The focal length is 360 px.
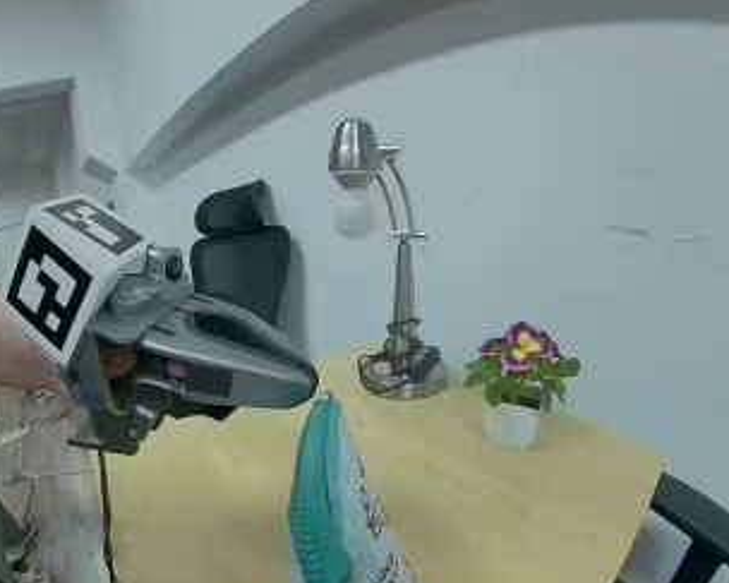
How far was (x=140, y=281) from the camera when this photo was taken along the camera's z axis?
203 millimetres

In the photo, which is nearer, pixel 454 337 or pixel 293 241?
pixel 454 337

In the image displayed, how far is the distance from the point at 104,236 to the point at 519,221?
0.686 m

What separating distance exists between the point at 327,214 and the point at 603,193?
0.703 meters

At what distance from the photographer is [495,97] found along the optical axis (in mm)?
691

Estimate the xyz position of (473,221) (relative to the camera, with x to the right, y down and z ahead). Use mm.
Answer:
(224, -149, 774)

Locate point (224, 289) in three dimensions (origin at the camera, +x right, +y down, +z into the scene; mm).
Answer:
(-509, -26, 1296)

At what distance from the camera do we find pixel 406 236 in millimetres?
574

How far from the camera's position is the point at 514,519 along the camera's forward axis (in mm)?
302

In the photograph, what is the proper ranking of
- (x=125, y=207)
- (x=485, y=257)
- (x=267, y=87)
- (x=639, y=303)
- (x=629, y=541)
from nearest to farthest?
1. (x=629, y=541)
2. (x=639, y=303)
3. (x=485, y=257)
4. (x=267, y=87)
5. (x=125, y=207)

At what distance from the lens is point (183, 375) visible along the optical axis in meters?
0.191

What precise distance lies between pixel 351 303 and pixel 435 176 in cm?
43.3

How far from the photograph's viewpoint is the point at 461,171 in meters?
0.773

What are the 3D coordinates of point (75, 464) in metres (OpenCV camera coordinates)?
(-1.519, 0.797, 1.385)

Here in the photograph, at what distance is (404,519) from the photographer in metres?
0.308

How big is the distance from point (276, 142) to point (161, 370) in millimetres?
1122

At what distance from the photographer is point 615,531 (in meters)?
0.275

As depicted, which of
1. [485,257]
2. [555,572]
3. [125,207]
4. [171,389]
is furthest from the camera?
[125,207]

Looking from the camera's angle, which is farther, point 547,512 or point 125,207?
point 125,207

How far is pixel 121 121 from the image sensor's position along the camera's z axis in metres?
1.810

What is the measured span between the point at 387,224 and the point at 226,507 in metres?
0.756

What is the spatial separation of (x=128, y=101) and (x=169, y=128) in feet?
1.716
